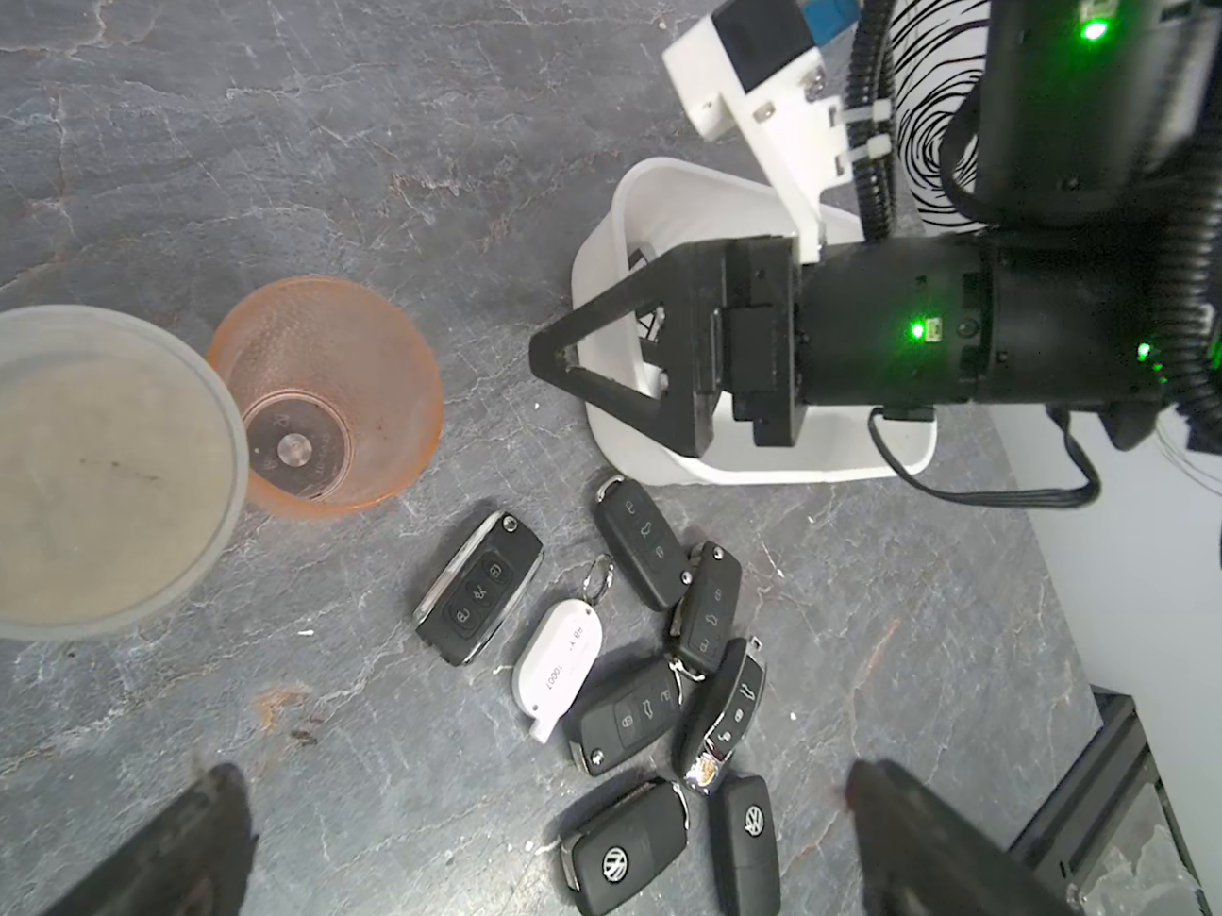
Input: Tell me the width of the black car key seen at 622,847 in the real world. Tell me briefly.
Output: Roughly 0.036 m.
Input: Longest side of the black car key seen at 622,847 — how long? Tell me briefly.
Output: Best guess, 0.066 m.
